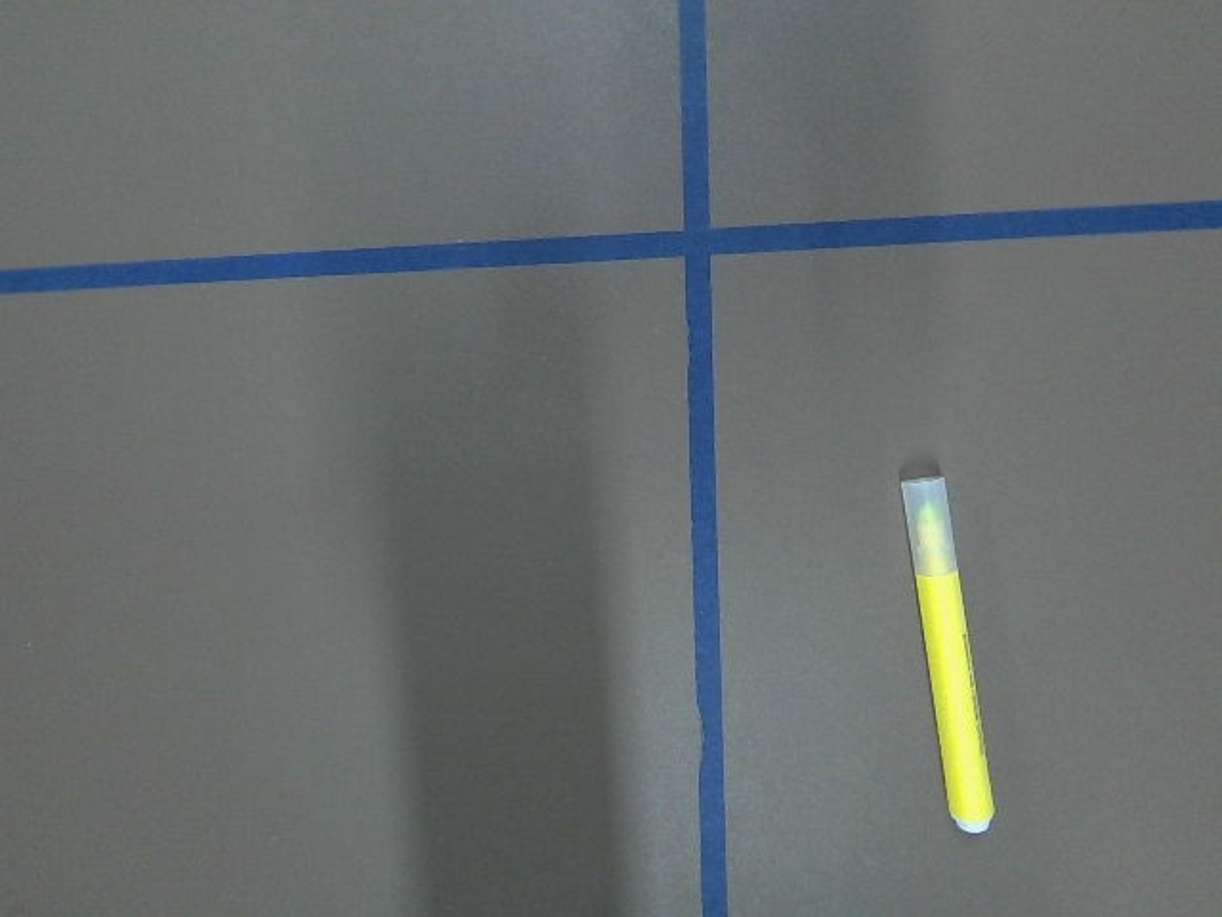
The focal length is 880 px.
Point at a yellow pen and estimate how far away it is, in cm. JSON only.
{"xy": [927, 507], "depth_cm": 32.8}
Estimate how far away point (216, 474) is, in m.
0.368
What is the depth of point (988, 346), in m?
0.332
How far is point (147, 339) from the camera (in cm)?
36.8
